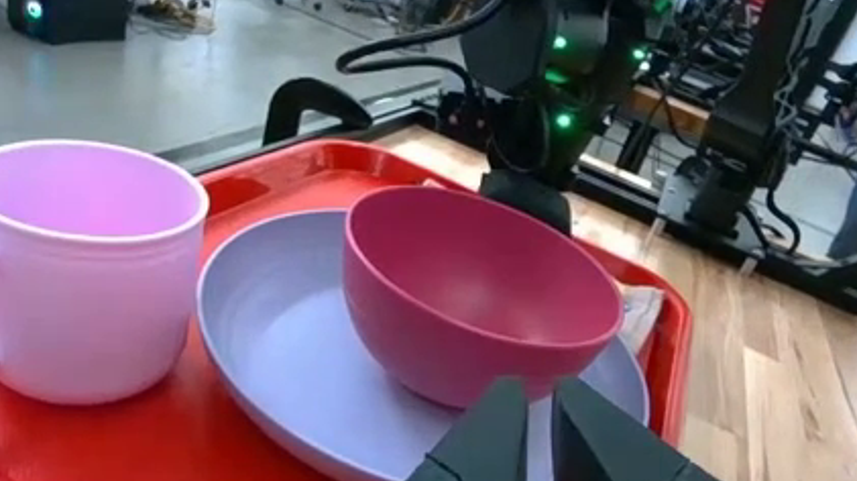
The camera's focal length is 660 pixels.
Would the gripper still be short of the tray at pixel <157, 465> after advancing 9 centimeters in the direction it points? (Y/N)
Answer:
Y
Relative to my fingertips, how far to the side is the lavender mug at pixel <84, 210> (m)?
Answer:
left by 0.195 meters
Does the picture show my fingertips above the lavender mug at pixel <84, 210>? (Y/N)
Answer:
N
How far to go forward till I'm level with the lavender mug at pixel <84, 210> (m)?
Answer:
about 0.200 meters
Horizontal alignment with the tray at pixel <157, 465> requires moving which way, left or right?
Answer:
left
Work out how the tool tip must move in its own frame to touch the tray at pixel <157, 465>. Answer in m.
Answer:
left by 0.148 meters, down by 0.105 meters, forward by 0.139 meters
